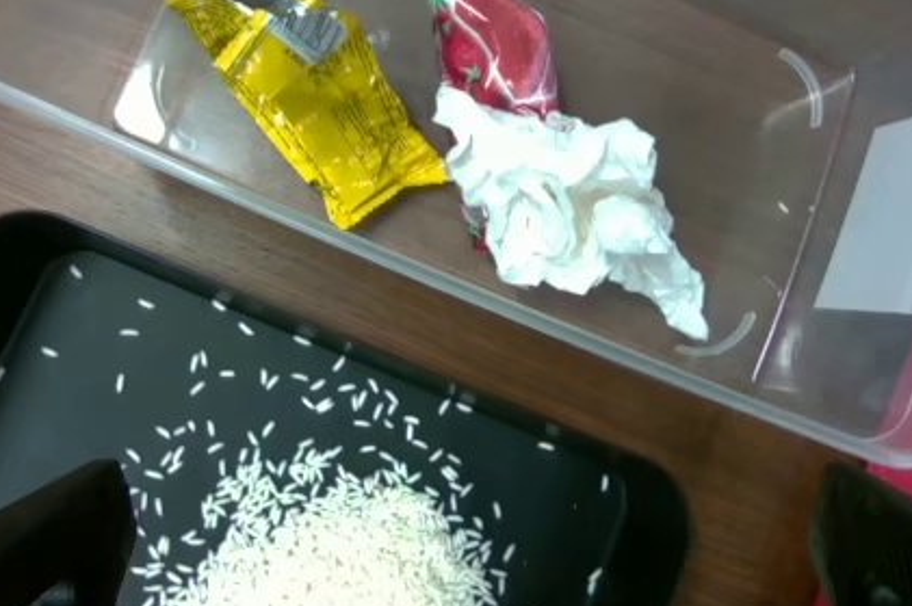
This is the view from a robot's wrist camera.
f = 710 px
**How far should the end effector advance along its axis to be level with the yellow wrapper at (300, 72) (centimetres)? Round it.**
approx. 17cm

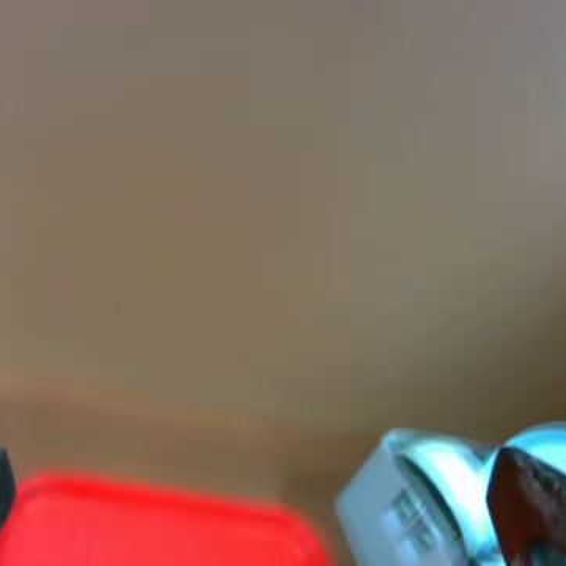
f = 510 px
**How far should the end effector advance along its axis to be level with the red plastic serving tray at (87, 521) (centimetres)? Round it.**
approx. 24cm

